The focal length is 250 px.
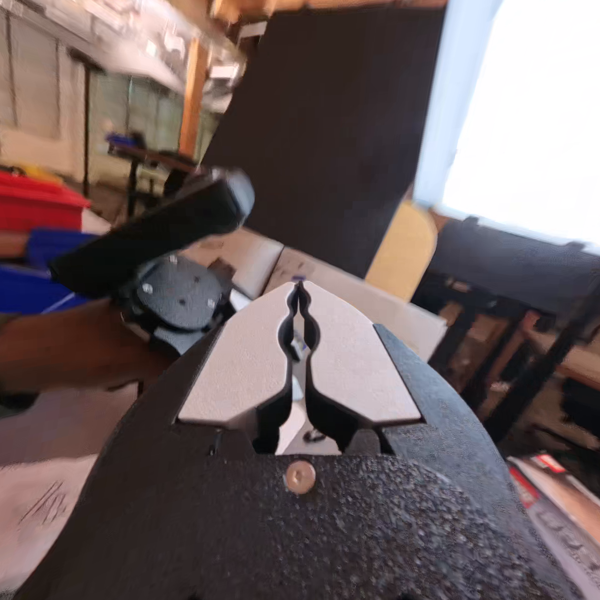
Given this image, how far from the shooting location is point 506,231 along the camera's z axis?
0.30m

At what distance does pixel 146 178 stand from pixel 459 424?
4.70 m

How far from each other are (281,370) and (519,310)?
1532 mm

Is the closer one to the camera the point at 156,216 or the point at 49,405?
the point at 156,216

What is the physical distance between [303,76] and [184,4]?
477.2cm

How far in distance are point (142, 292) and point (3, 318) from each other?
96 mm

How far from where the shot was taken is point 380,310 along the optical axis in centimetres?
24.5

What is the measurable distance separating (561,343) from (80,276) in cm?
142.5

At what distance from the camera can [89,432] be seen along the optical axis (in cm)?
30.9

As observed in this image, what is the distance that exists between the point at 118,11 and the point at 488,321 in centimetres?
665.2

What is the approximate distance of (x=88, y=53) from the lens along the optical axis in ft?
12.58

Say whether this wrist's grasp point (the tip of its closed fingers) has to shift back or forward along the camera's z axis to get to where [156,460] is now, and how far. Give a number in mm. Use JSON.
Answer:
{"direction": "back", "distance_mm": 89}

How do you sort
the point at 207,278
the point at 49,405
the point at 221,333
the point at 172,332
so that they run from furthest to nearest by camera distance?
the point at 49,405, the point at 207,278, the point at 172,332, the point at 221,333

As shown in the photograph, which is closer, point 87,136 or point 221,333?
point 221,333

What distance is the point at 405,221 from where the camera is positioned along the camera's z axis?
0.848 ft

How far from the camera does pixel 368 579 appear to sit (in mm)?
38

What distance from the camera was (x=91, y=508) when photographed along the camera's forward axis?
48 mm

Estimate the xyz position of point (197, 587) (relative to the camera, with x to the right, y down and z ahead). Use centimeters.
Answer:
(-1.5, 4.3, 3.7)

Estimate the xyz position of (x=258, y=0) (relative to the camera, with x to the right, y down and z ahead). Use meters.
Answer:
(-0.542, -3.953, 3.322)

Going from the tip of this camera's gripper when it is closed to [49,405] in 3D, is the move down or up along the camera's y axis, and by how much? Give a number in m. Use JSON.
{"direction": "down", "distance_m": 0.144}

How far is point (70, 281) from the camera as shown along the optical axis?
142mm

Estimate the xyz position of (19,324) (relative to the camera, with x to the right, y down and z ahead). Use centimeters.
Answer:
(-17.3, 1.5, 15.5)

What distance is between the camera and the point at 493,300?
349 mm

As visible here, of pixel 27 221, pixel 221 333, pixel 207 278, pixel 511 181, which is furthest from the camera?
pixel 27 221

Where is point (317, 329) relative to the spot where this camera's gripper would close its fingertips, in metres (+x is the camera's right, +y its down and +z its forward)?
(0.007, 0.019, -0.050)

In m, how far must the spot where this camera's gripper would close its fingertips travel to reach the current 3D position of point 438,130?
0.21

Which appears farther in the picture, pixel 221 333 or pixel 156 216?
pixel 156 216
